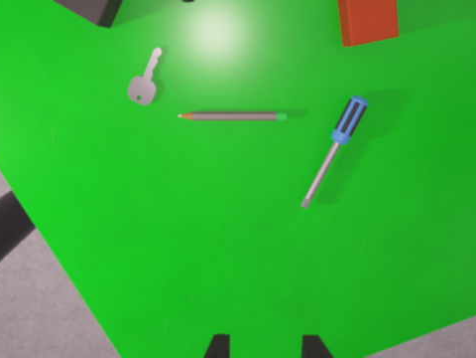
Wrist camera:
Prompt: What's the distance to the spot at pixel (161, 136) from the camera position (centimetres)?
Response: ~38.8 centimeters

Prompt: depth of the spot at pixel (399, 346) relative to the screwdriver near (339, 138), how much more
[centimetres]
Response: ~84.0 centimeters

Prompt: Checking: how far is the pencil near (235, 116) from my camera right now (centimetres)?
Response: ~37.6 centimeters

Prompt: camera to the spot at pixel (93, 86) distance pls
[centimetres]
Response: ~37.2 centimeters

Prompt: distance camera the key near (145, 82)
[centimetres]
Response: ~36.9 centimeters

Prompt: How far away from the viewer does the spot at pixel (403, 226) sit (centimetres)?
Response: ~42.3 centimeters

